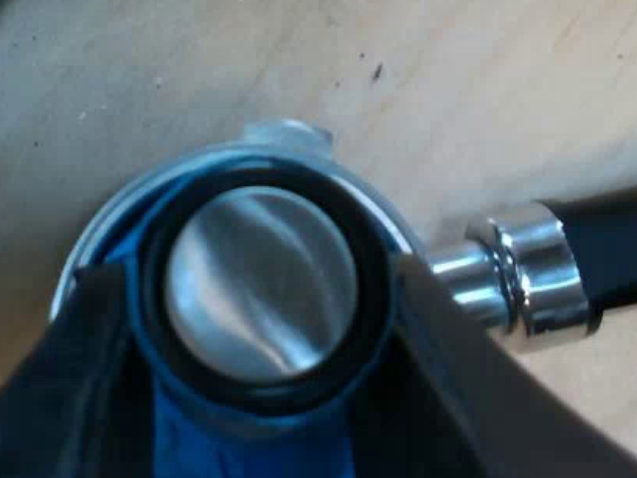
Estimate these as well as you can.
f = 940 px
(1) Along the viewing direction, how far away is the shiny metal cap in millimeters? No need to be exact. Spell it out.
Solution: Eighty-nine millimetres.
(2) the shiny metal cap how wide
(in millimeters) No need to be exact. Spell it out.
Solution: Eighteen millimetres.
